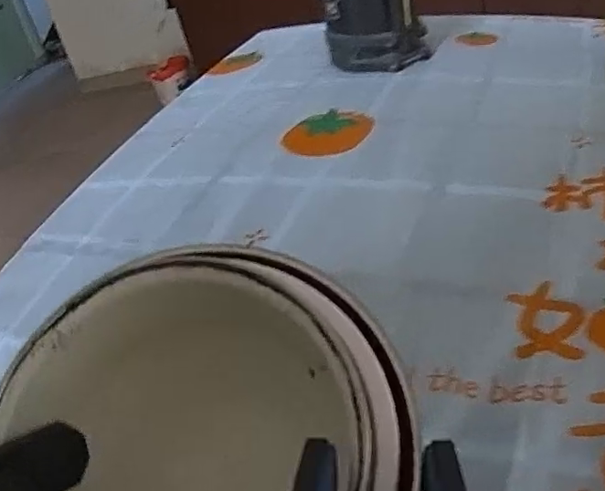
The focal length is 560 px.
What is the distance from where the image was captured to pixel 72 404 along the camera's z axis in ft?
0.504

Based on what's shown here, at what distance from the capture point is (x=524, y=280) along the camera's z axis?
31.6 centimetres

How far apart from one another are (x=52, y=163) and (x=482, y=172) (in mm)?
3154

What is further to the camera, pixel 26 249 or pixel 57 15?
pixel 57 15

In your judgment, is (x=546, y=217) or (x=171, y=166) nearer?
(x=546, y=217)

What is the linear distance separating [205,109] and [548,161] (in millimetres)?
418

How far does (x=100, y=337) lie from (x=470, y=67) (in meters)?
0.541

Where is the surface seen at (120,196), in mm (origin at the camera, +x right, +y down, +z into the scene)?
(-185, -52, 549)

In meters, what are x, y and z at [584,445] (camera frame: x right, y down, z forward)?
(0.130, 0.091, 0.224)

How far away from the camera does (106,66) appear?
147.59 inches

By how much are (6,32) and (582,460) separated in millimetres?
6601

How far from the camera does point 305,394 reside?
5.75 inches

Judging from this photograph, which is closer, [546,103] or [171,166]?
[546,103]

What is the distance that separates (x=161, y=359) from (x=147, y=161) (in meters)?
0.469

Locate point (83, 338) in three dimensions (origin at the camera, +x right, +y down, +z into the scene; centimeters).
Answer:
(-6.6, 2.6, 15.6)

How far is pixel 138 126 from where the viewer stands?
3066 mm

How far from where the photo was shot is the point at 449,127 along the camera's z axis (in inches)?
19.03

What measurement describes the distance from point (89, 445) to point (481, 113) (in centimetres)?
44.6

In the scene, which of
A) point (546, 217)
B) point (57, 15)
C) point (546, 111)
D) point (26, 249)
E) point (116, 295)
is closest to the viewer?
point (116, 295)

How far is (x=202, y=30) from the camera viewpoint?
272.0 centimetres

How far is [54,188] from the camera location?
2.781m

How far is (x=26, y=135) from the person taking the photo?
372.7 centimetres

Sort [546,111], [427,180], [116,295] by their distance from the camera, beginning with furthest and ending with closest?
[546,111] > [427,180] > [116,295]
